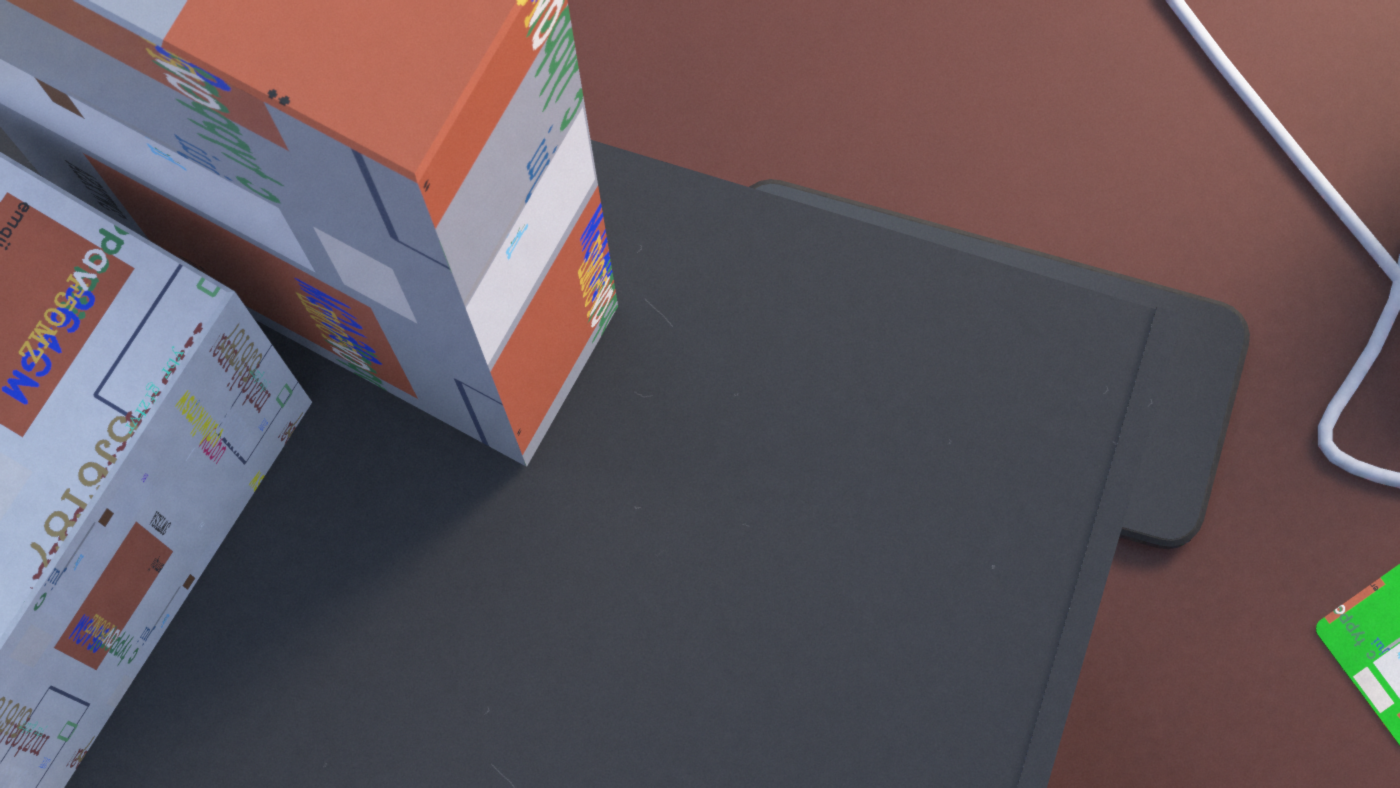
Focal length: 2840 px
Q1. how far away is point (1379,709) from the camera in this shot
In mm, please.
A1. Roughly 842 millimeters.

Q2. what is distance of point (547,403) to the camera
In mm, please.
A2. It's roughly 520 millimeters from the lens.

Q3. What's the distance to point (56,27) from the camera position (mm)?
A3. I'd estimate 377 millimeters.

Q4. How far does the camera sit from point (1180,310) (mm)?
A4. I'd say 861 millimeters.

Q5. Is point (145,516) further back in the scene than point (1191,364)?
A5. No.

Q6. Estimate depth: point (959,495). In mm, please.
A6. Maybe 533 millimeters.

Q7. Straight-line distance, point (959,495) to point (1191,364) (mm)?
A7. Roughly 340 millimeters in a straight line.

